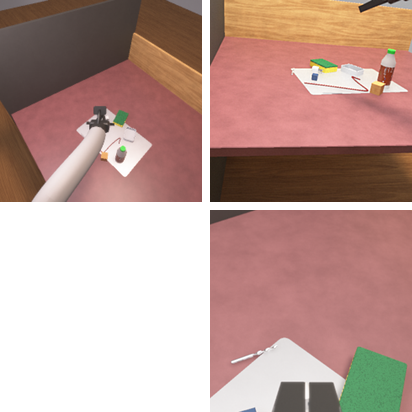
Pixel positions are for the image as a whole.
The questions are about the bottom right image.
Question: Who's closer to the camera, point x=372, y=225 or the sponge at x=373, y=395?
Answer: the sponge at x=373, y=395

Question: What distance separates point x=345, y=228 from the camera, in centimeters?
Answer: about 76.1 centimeters

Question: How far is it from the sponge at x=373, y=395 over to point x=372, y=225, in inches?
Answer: about 19.2 inches

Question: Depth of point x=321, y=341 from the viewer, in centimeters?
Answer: about 51.5 centimeters

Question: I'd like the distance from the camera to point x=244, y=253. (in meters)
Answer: about 0.644 meters

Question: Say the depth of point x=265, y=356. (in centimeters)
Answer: about 48.0 centimeters

